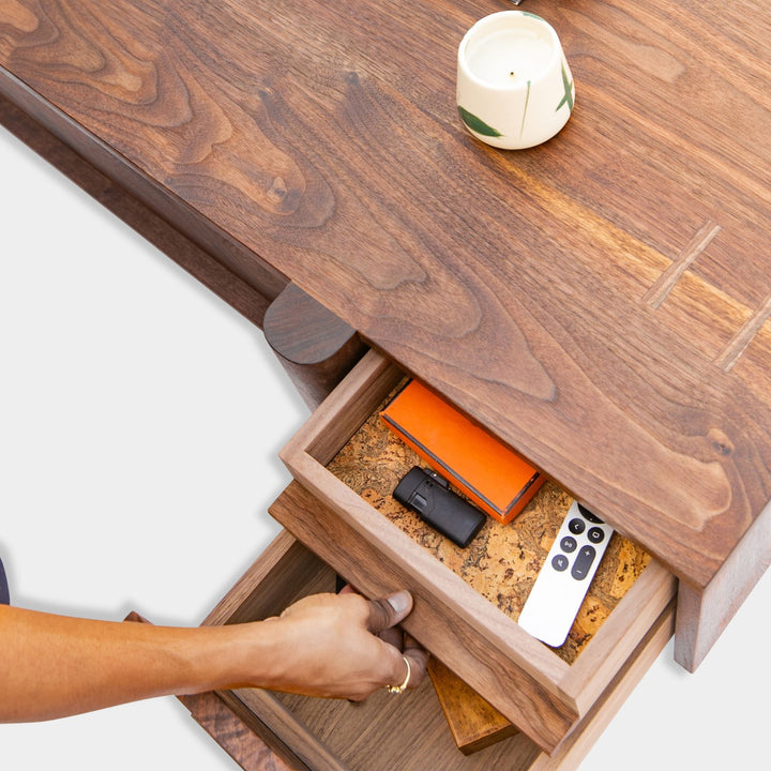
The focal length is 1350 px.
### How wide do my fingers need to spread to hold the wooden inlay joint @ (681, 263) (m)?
0.011 m

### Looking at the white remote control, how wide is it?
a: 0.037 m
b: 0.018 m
a

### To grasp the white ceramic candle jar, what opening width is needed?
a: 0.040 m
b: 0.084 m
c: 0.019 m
b

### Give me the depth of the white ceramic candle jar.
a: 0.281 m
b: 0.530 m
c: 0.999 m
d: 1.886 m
c

